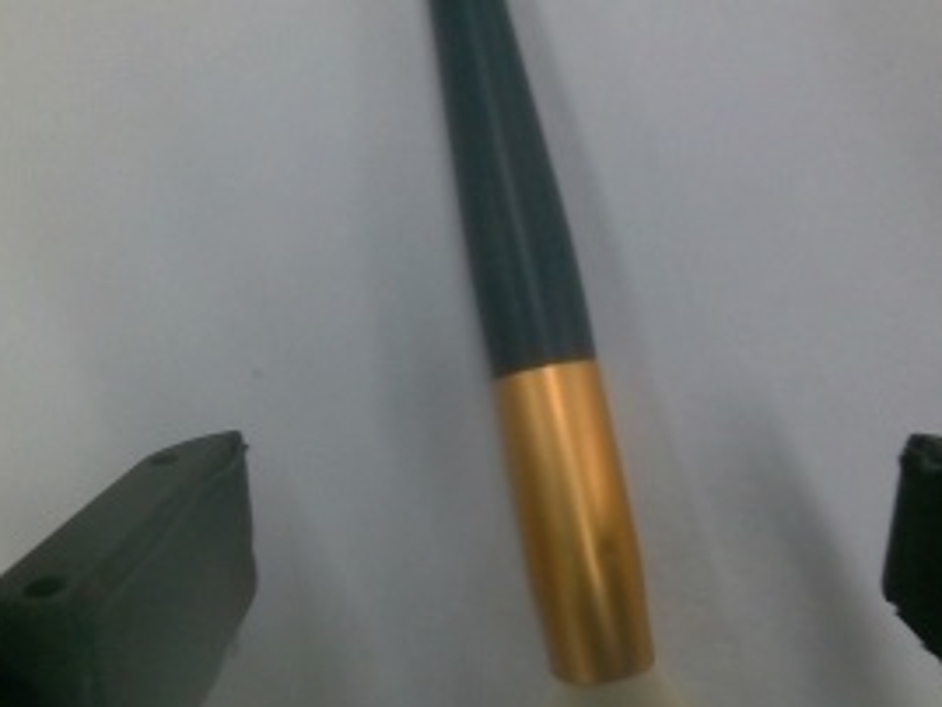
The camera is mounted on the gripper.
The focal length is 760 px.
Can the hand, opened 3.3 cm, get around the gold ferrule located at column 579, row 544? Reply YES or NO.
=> YES
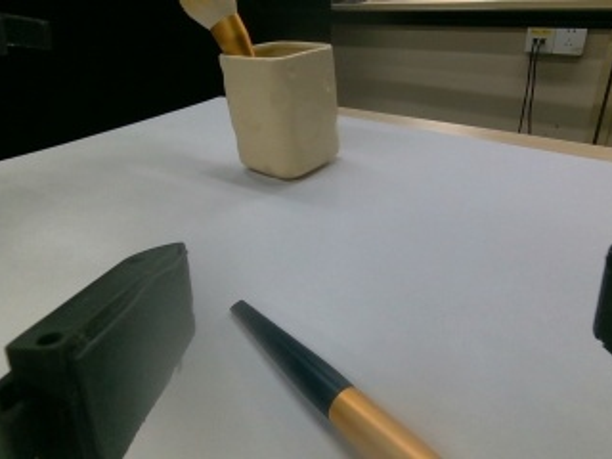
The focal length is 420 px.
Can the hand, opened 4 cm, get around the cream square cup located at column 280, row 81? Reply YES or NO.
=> NO
